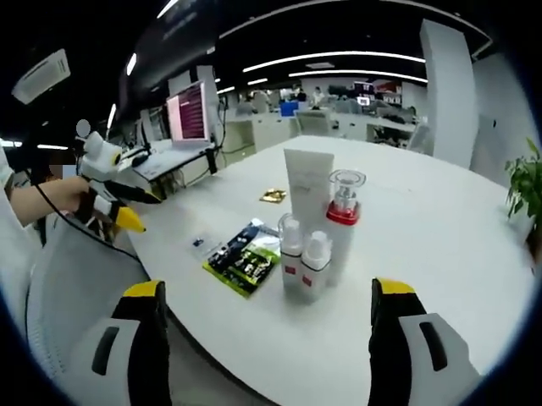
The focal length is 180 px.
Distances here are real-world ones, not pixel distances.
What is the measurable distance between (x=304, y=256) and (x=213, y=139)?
1.875 ft

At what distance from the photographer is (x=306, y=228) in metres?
0.23

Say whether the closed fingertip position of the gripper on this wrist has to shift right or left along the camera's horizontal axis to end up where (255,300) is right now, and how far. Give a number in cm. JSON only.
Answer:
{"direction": "left", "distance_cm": 3.0}

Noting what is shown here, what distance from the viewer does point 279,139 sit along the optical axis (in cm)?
272.6

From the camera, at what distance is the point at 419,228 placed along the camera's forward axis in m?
0.30

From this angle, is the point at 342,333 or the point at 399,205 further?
the point at 399,205

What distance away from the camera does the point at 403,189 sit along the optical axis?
44.6 centimetres

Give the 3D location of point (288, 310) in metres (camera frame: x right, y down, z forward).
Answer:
(0.029, 0.150, 0.218)

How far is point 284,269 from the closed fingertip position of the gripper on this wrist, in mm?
104

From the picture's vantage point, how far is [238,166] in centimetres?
76.7

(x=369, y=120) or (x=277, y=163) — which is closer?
(x=277, y=163)

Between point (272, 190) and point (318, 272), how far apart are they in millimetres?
370

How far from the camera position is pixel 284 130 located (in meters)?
2.57

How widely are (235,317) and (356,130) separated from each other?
2435 millimetres

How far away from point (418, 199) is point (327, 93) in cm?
549.4

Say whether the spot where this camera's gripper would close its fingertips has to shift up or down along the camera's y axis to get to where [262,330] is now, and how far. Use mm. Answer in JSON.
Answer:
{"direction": "down", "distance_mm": 113}

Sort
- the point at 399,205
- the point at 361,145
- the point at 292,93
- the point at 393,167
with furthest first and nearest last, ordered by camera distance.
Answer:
the point at 292,93 → the point at 361,145 → the point at 393,167 → the point at 399,205

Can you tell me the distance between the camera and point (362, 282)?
0.766 ft

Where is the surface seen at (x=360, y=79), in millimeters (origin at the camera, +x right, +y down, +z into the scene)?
(2719, -3682, 3807)

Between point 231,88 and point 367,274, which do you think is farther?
point 231,88

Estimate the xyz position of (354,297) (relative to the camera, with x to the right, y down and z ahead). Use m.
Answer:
(0.127, 0.138, 0.216)

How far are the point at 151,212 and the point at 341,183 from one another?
0.58m

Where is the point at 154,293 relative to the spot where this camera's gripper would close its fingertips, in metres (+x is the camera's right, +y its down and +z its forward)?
(-0.075, -0.005, -0.051)

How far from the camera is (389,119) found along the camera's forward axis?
2289mm

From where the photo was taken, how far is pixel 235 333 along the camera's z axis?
0.19m

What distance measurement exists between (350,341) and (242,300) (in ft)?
0.55

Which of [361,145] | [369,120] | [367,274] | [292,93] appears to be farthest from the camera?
[292,93]
